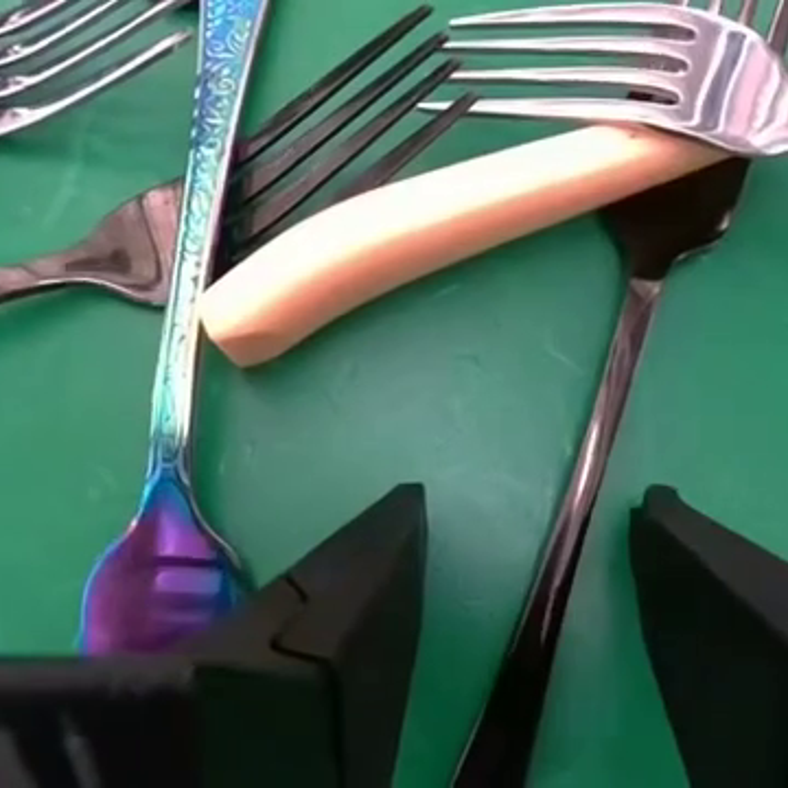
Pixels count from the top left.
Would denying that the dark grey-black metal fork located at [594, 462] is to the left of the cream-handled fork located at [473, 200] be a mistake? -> no
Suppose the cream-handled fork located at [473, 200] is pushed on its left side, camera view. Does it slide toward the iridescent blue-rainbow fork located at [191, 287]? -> no
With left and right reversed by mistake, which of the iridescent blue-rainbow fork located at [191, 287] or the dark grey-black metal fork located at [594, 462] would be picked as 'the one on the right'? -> the iridescent blue-rainbow fork
